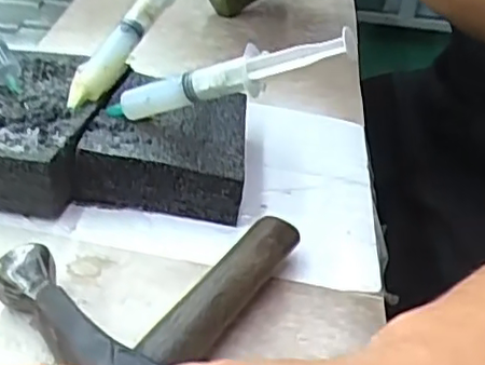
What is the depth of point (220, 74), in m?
0.348
